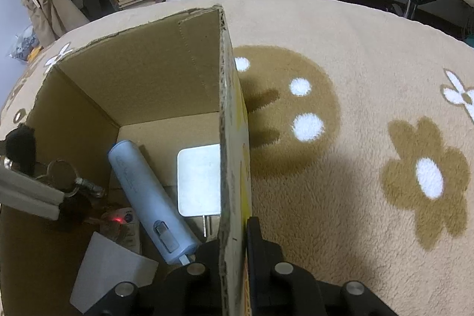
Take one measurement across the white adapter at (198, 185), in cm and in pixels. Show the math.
True size ≈ 5.1 cm
Edges: (198, 146), (199, 217)
Size in pixels = √((199 − 198)² + (217 − 146)²) = 71 px
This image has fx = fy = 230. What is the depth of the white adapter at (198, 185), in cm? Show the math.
Depth = focal length × true size / size in pixels = 230 × 5.1 / 71 = 16.5 cm
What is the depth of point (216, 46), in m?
0.138
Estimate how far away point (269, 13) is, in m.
0.278
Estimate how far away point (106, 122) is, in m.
0.202
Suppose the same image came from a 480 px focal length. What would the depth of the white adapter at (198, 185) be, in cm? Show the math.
Depth = focal length × true size / size in pixels = 480 × 5.1 / 71 = 34.5 cm
